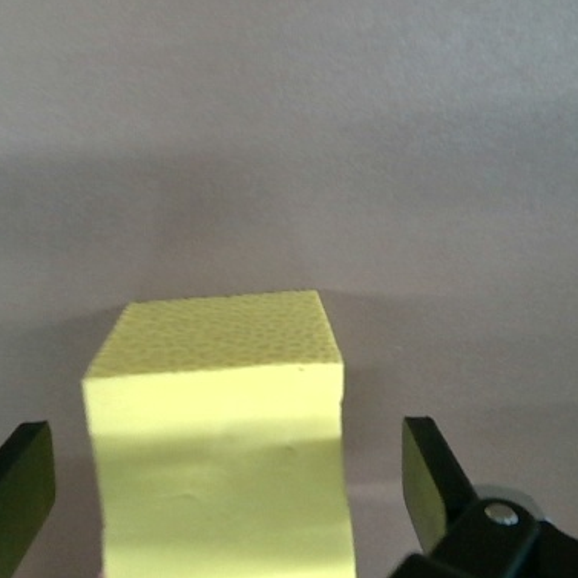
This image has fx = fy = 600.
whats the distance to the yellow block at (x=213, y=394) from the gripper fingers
approximately 1.6 in
